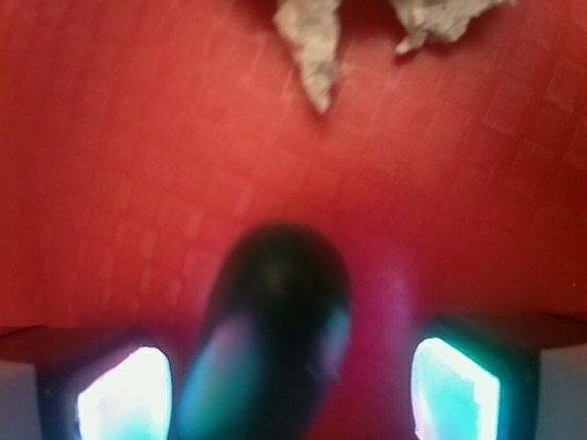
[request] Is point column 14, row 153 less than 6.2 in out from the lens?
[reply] yes
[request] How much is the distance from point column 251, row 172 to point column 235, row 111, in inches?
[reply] 0.6
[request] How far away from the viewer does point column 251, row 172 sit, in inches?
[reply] 3.0
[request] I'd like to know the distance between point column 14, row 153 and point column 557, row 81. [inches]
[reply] 5.5
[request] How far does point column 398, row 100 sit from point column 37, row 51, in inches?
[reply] 3.7
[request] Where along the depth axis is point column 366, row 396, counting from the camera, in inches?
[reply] 3.3
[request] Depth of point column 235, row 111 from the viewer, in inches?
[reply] 3.0
